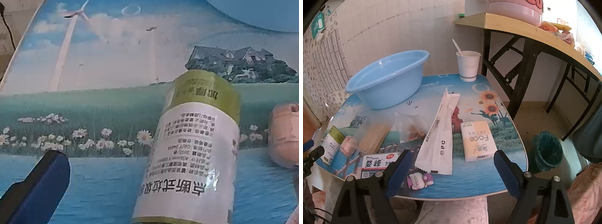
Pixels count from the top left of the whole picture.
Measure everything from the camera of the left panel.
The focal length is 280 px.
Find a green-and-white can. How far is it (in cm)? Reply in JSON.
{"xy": [191, 163], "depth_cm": 12.2}
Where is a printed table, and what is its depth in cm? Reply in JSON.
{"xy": [96, 127], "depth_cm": 19.1}
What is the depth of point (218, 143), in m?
0.133
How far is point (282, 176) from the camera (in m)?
0.164
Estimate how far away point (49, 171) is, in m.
0.086
